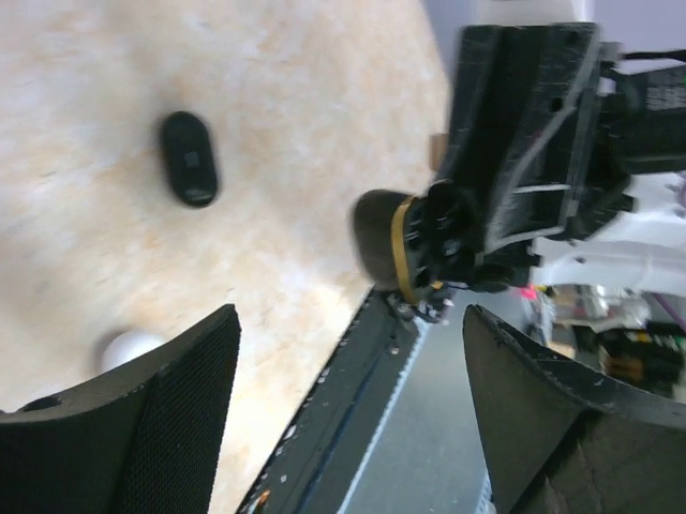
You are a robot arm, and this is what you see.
Operator: What's the depth to the case at (377,239) in cm?
Robot: 18.3 centimetres
Operator: What's the camera depth reading for the point at (549,273) in cm?
Robot: 47.9 centimetres
Operator: Tell me the distance from the viewpoint to the point at (548,449). In cm, please.
Robot: 8.2 centimetres
Operator: So how far away from us is the point at (450,473) in this picture in cm?
Robot: 67.5 centimetres
Operator: The point at (596,195) — depth in cm?
Robot: 33.4 centimetres
Operator: Say the depth of the point at (614,260). In cm, please.
Robot: 45.7 centimetres
Operator: I want to know how far the point at (549,273) is from the case at (377,239). In cm, please.
Robot: 35.9 centimetres
Operator: So how far away from us is the point at (306,299) in this picture in cm?
Robot: 44.0 centimetres
